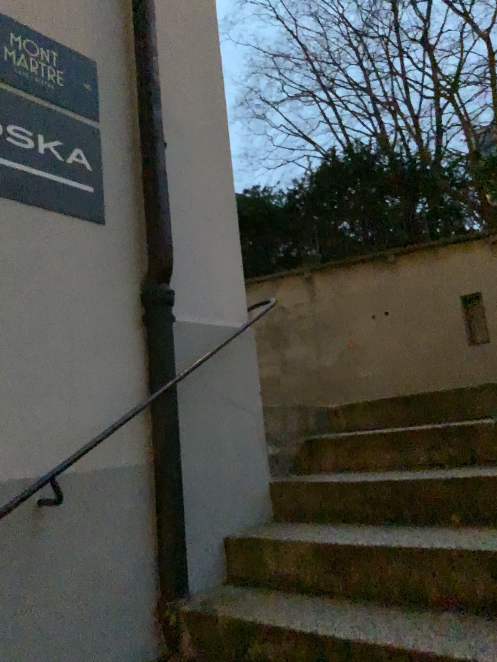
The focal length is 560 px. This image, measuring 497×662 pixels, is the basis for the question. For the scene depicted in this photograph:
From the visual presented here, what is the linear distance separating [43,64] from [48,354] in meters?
1.09

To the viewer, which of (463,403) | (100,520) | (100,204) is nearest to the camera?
(100,520)

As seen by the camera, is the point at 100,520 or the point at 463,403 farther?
the point at 463,403

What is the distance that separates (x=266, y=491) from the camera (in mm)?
2486

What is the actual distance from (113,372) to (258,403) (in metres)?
0.80

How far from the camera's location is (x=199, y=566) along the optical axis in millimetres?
2132

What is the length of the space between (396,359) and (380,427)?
356 mm

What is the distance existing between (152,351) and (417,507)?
1.15m

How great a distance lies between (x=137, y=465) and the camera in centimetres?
205

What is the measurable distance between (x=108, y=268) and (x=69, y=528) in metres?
0.92

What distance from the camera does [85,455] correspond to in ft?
6.13

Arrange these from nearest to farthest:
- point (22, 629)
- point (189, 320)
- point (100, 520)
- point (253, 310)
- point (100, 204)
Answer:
point (22, 629) < point (100, 520) < point (100, 204) < point (189, 320) < point (253, 310)

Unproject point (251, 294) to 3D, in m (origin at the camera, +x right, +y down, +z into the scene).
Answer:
(0.01, -0.19, 2.87)

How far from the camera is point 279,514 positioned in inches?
95.6

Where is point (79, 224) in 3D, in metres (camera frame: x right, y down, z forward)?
(-0.62, -0.39, 2.03)

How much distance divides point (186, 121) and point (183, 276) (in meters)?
0.80

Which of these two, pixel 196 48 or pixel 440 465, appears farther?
pixel 196 48

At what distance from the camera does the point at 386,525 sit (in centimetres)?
206

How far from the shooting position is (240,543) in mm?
2181

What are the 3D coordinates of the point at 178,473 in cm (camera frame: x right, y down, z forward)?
(-26, 54, 211)

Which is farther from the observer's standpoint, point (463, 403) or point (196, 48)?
point (196, 48)

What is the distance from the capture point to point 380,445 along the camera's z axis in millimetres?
2569

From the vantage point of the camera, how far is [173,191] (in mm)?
2441
